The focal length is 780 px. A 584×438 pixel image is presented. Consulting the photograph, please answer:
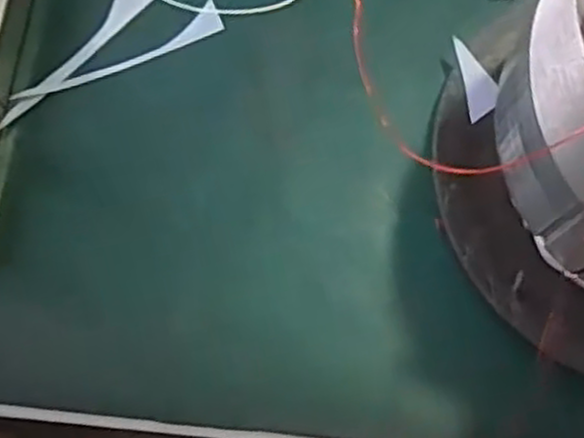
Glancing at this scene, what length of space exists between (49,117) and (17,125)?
0.047ft

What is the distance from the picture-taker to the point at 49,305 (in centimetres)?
34.9

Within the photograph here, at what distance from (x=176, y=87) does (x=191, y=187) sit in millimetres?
48

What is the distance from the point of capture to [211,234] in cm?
36.1

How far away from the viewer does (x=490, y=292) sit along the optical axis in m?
0.328

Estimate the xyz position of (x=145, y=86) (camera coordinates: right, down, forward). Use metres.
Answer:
(-0.069, -0.063, 0.369)

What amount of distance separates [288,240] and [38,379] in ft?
0.406

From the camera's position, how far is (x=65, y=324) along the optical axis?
0.346 meters

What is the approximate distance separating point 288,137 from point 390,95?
53 millimetres

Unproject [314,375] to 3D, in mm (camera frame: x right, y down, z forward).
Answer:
(11, 70, 346)

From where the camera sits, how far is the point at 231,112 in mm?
369

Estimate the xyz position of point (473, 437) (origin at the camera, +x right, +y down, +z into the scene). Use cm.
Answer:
(7.6, 9.1, 32.2)

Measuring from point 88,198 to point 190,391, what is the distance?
0.098 meters

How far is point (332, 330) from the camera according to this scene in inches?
13.80

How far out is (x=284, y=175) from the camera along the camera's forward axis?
363 mm

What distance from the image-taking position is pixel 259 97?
0.370 meters

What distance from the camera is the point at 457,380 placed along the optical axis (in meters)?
0.328

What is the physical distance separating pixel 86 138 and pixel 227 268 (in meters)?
0.088
